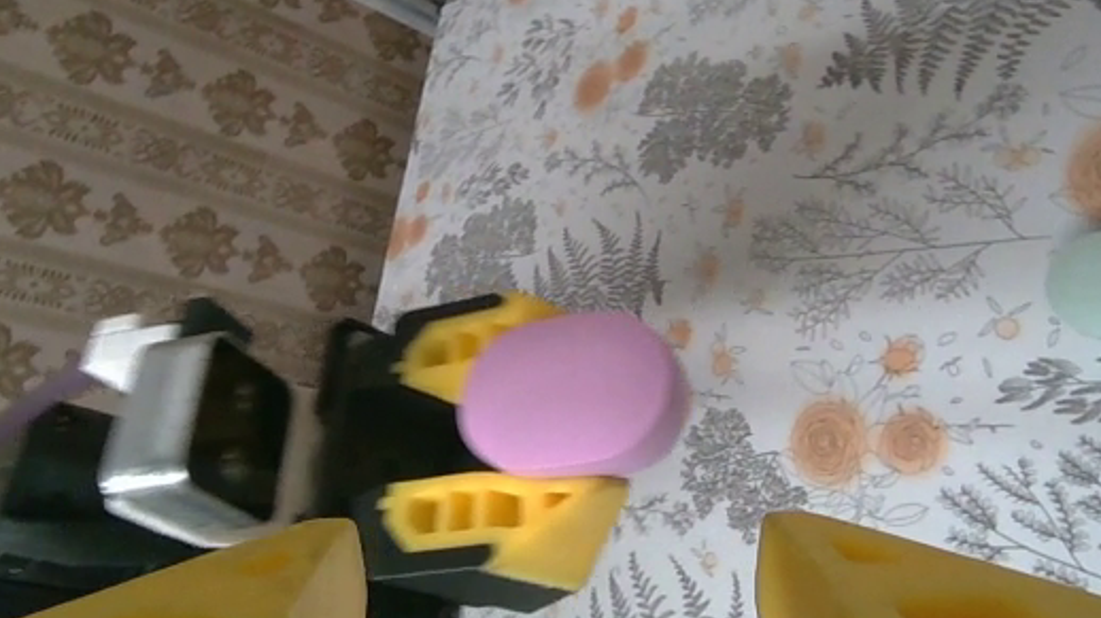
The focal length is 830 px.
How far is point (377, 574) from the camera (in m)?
0.222
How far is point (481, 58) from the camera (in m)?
0.776
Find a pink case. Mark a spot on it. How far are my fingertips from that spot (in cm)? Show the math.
Where the fingertips would meet: at (560, 553), depth ≈ 9.3 cm
Pink case: at (574, 396), depth ≈ 20.8 cm
Forward = object depth - fingertip depth = 20.8 - 9.3 = 11.5 cm
Right of the fingertips ≈ 0.5 cm
Down from the fingertips ≈ 0.4 cm
Total distance = √(forward² + right² + down²) = √(11.5² + 0.5² + 0.4²) = 11.5 cm
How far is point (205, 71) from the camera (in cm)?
79.3
